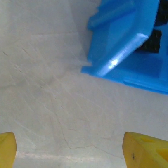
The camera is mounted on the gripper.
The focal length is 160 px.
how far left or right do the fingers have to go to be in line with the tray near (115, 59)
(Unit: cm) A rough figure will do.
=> Probably 4 cm right.
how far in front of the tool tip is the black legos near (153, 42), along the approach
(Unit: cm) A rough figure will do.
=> Estimated 15 cm.
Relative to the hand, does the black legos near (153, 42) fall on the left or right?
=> Should be right.
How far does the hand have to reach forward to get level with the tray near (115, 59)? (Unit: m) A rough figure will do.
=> Estimated 0.06 m.
